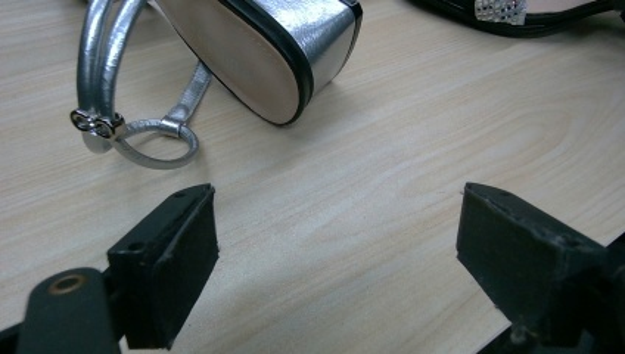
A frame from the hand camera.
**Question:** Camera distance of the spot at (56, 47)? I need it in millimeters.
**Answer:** About 198 millimeters.

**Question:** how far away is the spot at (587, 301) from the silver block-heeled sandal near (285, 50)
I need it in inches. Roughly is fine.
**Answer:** About 5 inches.

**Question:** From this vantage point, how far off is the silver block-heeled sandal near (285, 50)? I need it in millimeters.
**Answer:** About 131 millimeters.

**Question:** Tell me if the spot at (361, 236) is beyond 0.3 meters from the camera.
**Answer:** No.

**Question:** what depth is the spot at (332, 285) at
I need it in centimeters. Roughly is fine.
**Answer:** About 12 centimeters.

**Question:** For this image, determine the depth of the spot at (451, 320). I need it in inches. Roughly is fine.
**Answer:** About 5 inches.

